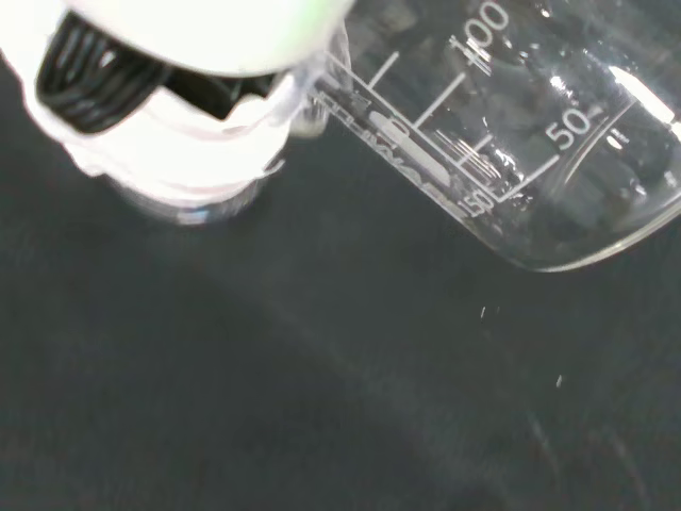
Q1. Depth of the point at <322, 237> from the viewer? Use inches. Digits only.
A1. 10.0

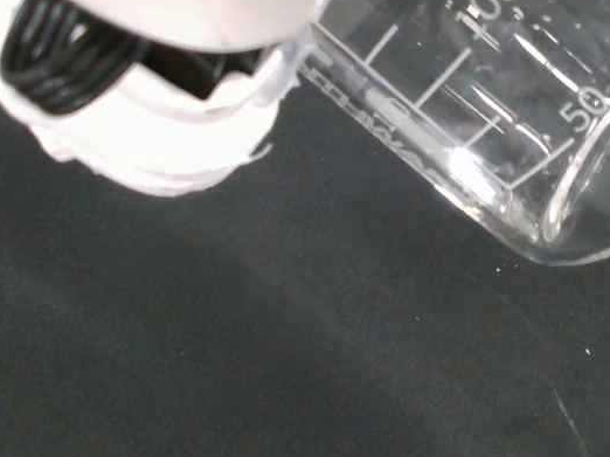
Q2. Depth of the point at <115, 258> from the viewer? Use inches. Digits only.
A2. 8.7

